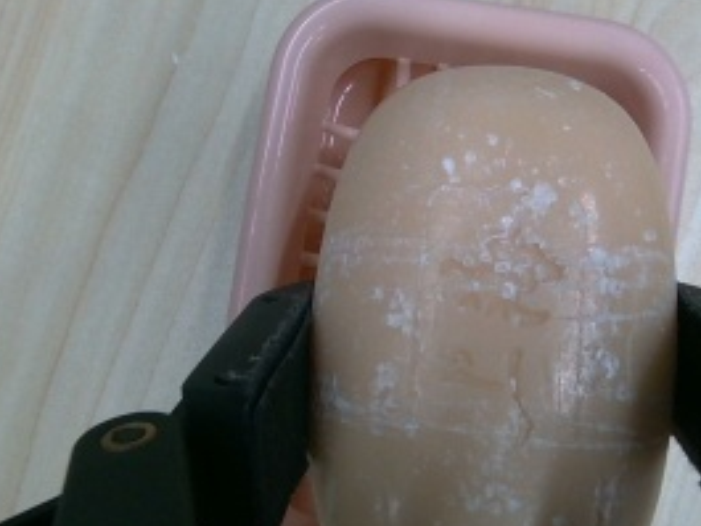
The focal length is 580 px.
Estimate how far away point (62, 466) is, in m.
0.147
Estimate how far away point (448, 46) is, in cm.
12.2
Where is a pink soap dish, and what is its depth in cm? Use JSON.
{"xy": [371, 38], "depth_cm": 12.3}
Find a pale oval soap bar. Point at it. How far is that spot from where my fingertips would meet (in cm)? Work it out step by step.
Where the fingertips would meet: at (485, 323), depth ≈ 11.4 cm
Pale oval soap bar: at (493, 331), depth ≈ 7.4 cm
Forward = object depth - fingertip depth = 7.4 - 11.4 = -4.0 cm
Right of the fingertips ≈ -0.2 cm
Down from the fingertips ≈ -0.2 cm
Straight-line distance = sqrt(forward^2 + right^2 + down^2) = sqrt((-4.0)^2 + (-0.2)^2 + (-0.2)^2) = 4.0 cm
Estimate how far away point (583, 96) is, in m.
0.084
